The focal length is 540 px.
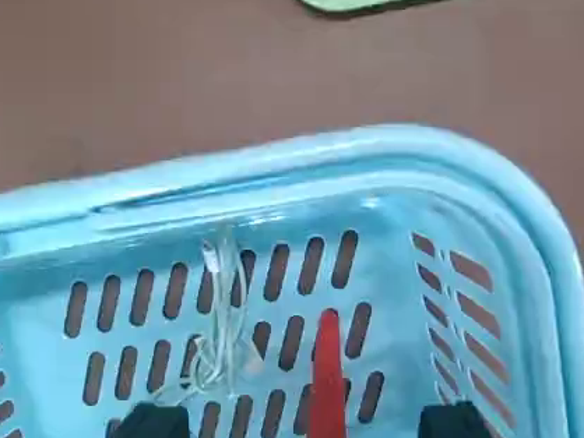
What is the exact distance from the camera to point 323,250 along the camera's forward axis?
342mm

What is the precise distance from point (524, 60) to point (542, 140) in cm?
4.9

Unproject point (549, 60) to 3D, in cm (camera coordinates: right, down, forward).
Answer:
(15.6, -9.7, 31.8)

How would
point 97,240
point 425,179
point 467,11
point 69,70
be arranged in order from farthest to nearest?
point 69,70
point 467,11
point 97,240
point 425,179

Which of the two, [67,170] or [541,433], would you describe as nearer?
[541,433]

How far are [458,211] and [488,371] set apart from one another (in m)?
0.09

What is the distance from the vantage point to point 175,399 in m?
0.35

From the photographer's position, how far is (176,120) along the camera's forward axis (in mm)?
338

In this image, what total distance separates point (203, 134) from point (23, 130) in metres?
0.11

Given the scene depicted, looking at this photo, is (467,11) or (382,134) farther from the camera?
(467,11)

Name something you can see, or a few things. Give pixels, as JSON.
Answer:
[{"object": "thin white cord", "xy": [220, 324]}]

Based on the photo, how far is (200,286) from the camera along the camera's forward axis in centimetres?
35.0

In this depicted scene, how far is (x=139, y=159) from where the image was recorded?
0.34 m

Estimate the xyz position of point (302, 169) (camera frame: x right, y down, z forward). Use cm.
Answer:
(0.3, -1.4, 15.7)

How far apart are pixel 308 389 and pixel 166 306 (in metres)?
0.11

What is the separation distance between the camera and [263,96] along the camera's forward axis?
333 mm

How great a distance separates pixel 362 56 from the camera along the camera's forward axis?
32.6 cm

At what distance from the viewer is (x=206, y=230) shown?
0.33 metres
